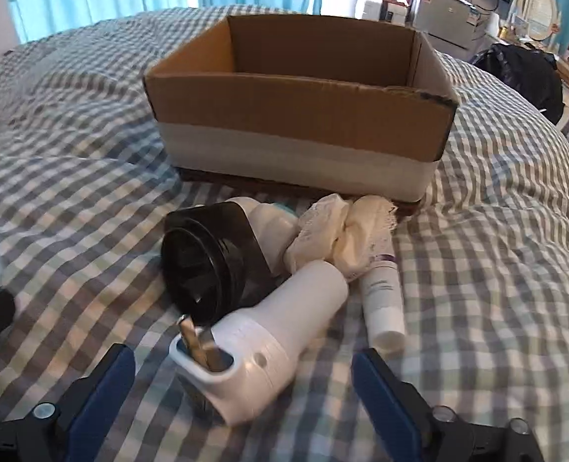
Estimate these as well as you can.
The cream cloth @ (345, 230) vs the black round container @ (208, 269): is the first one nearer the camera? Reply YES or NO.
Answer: NO
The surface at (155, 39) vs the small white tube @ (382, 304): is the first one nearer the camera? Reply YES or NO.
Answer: NO
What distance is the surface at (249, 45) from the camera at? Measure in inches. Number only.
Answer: 12.5
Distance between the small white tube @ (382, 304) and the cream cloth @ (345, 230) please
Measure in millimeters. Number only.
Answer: 51
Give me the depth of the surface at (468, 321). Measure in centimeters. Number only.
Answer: 13.9
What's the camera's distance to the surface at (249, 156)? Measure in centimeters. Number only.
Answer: 22.6
